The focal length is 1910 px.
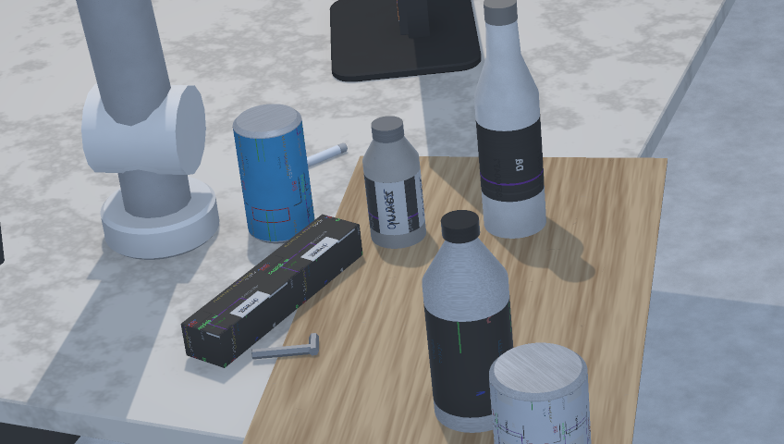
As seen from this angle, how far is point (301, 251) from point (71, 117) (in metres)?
0.486

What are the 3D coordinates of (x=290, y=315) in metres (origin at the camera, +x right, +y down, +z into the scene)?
(-0.092, 0.085, 1.735)

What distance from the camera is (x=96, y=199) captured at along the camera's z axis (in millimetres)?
1960

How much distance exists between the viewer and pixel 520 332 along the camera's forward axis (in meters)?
1.672

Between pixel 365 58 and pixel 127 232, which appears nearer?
pixel 127 232

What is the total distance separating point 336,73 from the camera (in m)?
2.147

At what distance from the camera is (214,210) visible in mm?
1864

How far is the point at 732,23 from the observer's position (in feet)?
13.472

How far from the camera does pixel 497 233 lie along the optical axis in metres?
1.815

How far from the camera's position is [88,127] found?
1800 millimetres

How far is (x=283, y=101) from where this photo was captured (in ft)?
6.947

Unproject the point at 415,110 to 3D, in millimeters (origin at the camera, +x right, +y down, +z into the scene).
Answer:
(26, -121, 2068)

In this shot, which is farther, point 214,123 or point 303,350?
point 214,123

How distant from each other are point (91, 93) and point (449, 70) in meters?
0.481

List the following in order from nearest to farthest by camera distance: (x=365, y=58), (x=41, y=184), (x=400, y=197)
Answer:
1. (x=400, y=197)
2. (x=41, y=184)
3. (x=365, y=58)

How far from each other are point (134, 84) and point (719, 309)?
1.620 metres

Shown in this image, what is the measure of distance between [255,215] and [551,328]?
0.332 metres

